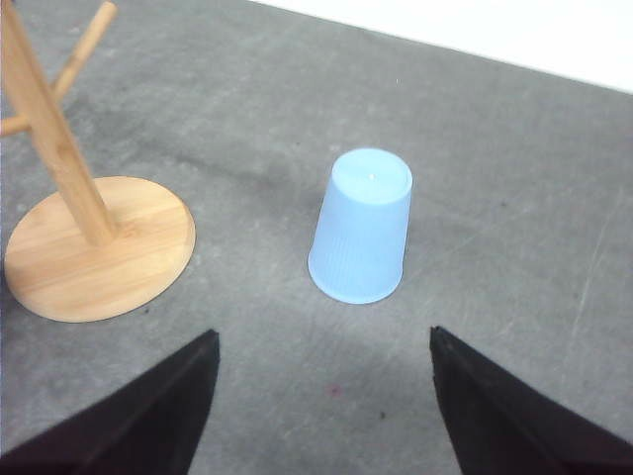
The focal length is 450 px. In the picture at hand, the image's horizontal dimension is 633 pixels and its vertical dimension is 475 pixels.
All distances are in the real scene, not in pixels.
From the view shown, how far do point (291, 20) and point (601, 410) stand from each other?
626 mm

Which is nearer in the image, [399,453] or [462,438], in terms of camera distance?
[462,438]

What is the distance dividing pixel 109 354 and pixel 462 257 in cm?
30.4

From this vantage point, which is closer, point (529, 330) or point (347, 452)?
point (347, 452)

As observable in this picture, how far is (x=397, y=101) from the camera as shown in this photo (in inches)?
22.14

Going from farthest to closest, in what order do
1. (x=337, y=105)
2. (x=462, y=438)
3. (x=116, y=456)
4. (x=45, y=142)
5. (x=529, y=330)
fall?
(x=337, y=105)
(x=529, y=330)
(x=45, y=142)
(x=462, y=438)
(x=116, y=456)

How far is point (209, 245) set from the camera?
40.1 cm

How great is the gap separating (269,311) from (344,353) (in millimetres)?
70

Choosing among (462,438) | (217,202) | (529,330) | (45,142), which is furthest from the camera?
(217,202)

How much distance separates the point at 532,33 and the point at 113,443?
2.280 feet

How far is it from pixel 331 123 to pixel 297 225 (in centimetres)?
16.3

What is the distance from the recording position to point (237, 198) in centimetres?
44.0

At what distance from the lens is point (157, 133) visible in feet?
1.619

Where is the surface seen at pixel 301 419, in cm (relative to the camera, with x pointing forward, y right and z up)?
(31.2, -1.7, -12.7)

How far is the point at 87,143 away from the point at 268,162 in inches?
7.55

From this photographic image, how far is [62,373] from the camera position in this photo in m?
0.320

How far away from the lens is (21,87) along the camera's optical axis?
0.258 m

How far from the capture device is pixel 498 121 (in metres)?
0.550

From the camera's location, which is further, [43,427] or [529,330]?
[529,330]

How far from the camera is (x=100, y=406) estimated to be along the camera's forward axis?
0.273 feet

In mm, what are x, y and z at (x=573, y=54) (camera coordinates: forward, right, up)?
(610, 337, 246)

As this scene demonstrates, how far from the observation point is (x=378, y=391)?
328 millimetres

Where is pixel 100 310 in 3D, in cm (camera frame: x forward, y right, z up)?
(34.7, -17.3, -5.7)
